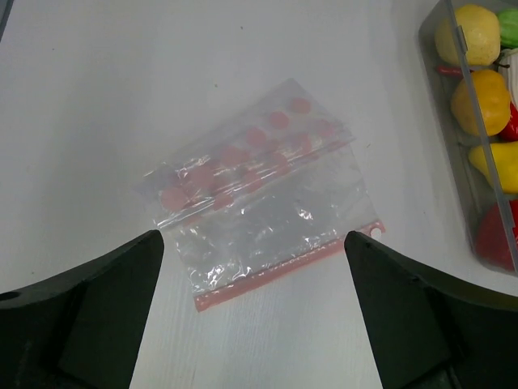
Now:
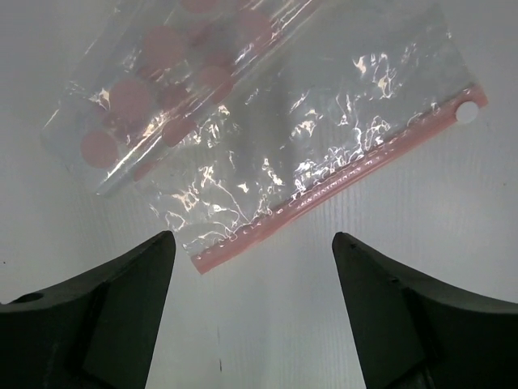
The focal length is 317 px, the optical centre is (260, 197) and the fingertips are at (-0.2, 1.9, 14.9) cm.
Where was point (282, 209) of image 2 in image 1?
[263, 273]
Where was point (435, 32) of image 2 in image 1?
[360, 190]
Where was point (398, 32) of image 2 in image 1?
[344, 186]
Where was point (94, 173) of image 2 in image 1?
[163, 213]
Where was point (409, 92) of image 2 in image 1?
[347, 217]
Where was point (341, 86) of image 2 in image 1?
[313, 204]
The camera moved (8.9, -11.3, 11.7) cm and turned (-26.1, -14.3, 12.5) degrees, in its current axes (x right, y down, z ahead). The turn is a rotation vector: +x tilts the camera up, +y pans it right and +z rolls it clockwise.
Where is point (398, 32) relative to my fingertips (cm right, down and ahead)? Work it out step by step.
In image 1: (344, 186)
Lens distortion: too large to triangulate
Depth by eye ≈ 21.9 cm
Right of the camera ≈ 9.7 cm
Down from the camera ≈ -11.6 cm
From the fingertips = (right, down, depth) − fingertips = (9.7, -11.6, 21.9) − (-0.2, 1.9, 14.9) = (9.9, -13.5, 7.0) cm
Is that point where the fingertips would close? no
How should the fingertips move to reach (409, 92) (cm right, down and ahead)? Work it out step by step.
In image 1: (347, 217)
Lens distortion: small
Without the rotation = (347, 217) rotated by (26.1, 14.3, -12.5) degrees = (440, 24)
Shift in y = 24 − 92 = -68 px
Pixels from centre = 24 − 197 = -173 px
Depth = (focal length × move down − pixels from centre × move ahead) / shift = (317 × (-11.3) − (-173) × 11.7) / (-68) = (-3582.1 − (-2024.1)) / (-68) = -1558 / (-68) = 22.9 cm
Right of the camera ≈ 10.9 cm
Down from the camera ≈ -7.7 cm
From the fingertips = (right, down, depth) − fingertips = (10.9, -7.7, 22.9) − (-0.2, 1.9, 14.9) = (11.1, -9.6, 8.0) cm
Is that point where the fingertips would close? no
